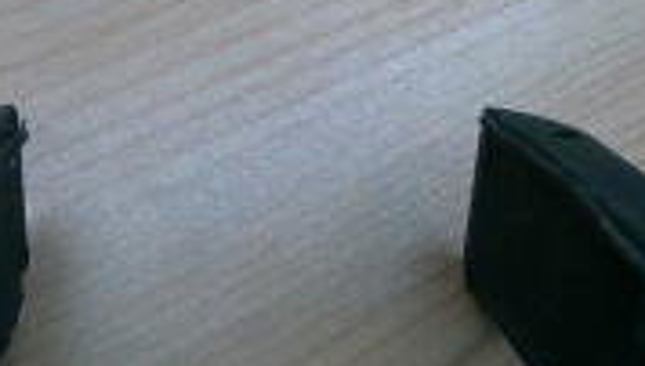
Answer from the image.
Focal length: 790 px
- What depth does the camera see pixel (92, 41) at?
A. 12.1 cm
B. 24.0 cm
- A. 12.1 cm
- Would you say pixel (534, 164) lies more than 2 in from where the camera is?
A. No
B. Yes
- B. Yes
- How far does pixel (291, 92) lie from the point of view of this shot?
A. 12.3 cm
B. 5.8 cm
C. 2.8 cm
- A. 12.3 cm
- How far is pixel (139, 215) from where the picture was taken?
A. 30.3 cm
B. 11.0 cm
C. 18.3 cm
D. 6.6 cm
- B. 11.0 cm
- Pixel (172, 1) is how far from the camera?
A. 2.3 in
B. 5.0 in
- B. 5.0 in
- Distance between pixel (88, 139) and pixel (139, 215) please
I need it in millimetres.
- 15 mm
